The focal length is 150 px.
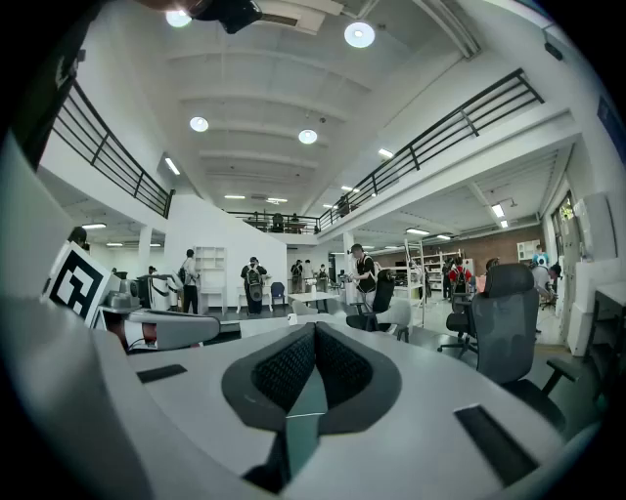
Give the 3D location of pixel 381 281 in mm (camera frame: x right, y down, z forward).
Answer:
(968, 449, 2016)

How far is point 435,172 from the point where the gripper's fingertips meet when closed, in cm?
315.2

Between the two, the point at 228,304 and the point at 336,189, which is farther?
the point at 336,189

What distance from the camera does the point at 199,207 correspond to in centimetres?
397.3

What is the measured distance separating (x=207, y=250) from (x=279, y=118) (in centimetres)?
520.6

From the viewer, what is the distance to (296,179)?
782.4cm

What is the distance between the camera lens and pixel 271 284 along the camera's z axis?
4.619 m

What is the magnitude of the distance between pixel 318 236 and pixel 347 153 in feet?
12.308

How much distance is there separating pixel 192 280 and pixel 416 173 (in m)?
5.885

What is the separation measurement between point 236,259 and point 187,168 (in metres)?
4.715

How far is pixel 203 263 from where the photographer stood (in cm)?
387.8

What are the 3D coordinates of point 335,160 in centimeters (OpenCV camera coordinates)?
(83.8, -383.8, 567.2)

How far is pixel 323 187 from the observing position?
6.842 meters

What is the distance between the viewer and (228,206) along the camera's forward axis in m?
8.138

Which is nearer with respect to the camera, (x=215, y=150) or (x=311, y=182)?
(x=215, y=150)

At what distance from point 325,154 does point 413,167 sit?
4.797 meters

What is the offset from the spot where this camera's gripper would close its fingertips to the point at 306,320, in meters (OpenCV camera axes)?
(-0.074, 0.608, 1.209)

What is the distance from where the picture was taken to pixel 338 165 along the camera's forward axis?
550.8 cm

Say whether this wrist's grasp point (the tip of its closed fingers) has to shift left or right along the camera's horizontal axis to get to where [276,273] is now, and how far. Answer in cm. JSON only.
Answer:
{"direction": "left", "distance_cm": 127.7}

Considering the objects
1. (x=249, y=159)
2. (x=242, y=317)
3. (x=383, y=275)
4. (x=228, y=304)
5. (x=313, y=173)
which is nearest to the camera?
(x=383, y=275)

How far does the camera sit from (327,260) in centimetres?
788.5

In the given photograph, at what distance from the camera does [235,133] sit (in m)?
4.560

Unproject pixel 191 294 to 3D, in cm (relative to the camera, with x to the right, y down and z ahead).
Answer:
(-339.1, 119.5, 326.0)

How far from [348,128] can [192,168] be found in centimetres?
673.7

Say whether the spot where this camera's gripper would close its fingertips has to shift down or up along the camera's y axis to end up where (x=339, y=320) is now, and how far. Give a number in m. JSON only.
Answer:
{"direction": "down", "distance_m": 0.609}

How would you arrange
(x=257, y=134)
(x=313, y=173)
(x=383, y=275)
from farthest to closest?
(x=313, y=173) > (x=257, y=134) > (x=383, y=275)

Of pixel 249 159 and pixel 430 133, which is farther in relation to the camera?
pixel 249 159
